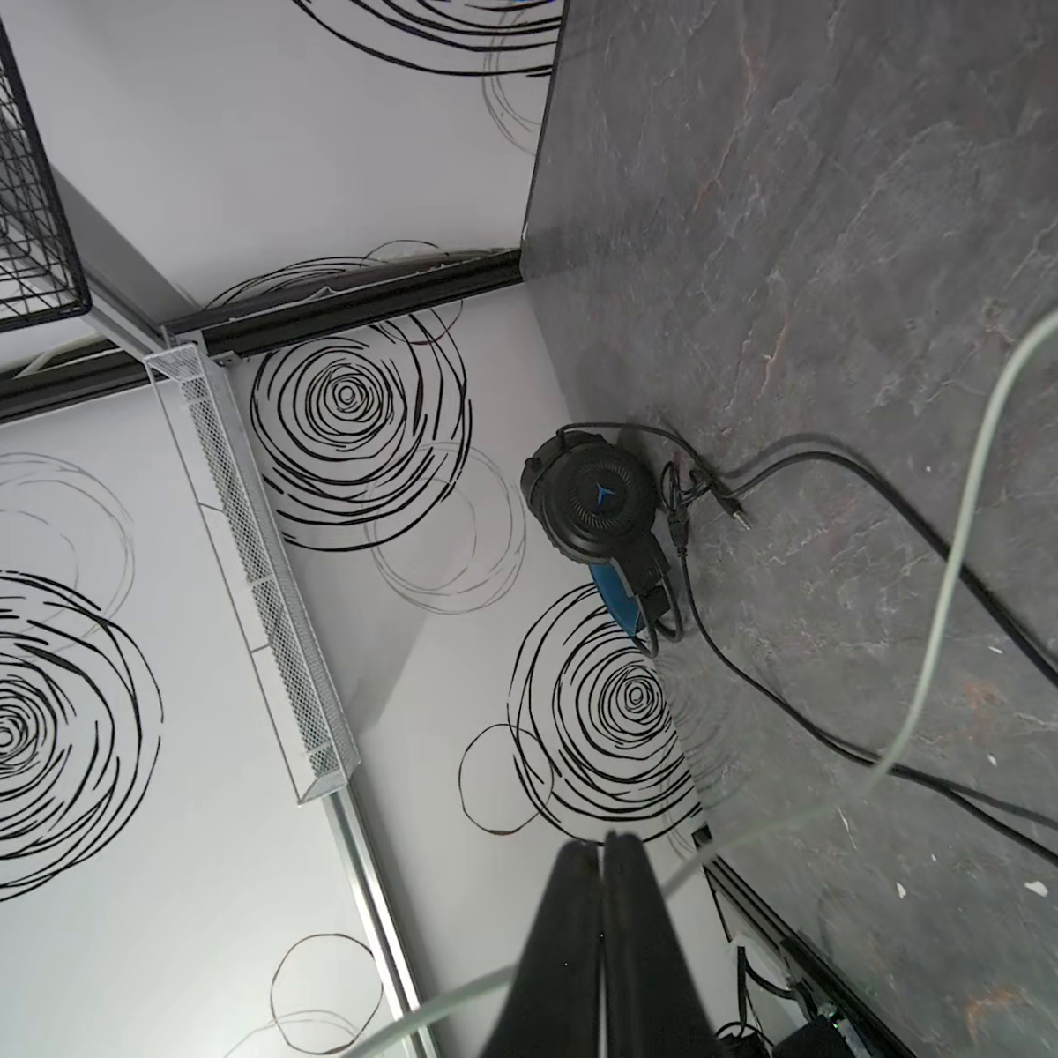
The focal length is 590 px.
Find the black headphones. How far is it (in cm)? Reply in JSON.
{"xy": [591, 494], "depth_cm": 49.1}
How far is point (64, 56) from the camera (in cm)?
37.1
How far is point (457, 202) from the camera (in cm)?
64.7
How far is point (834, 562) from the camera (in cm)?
31.3
